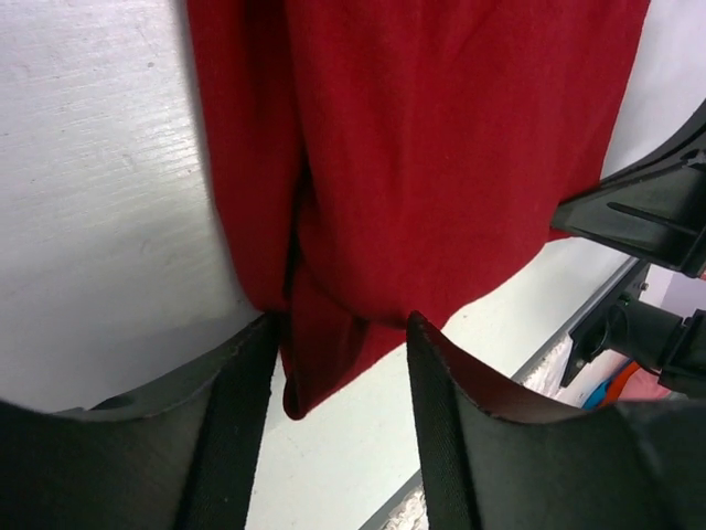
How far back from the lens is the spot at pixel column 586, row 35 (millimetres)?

201 mm

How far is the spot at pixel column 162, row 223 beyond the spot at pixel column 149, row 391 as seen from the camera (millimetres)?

30 mm

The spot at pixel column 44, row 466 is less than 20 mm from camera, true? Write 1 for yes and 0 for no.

0

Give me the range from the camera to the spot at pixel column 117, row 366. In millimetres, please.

116 mm

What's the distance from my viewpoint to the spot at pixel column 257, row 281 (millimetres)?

130 mm

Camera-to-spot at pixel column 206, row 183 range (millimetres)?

114 mm

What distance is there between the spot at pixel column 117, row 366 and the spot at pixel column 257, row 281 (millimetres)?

44 mm

